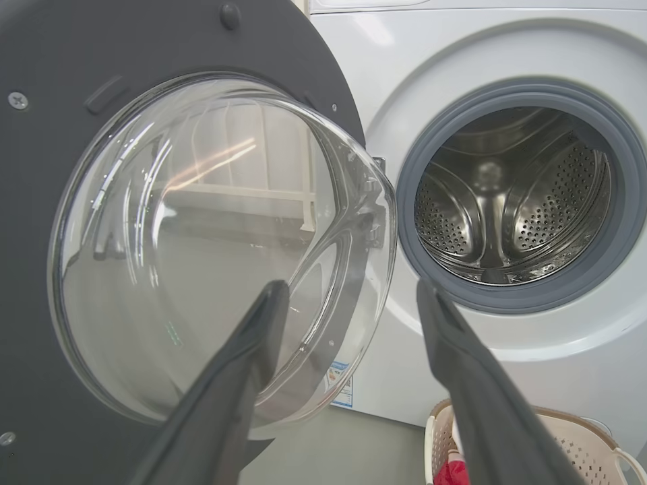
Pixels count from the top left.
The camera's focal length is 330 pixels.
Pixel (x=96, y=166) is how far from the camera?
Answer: Its depth is about 19.9 centimetres.
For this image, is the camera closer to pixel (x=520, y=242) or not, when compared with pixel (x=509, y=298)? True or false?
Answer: False
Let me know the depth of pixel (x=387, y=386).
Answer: Its depth is about 63.8 centimetres.
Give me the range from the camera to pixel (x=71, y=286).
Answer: Its depth is about 19.5 centimetres.
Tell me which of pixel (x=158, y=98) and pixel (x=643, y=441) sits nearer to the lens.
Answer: Pixel (x=158, y=98) sits closer.
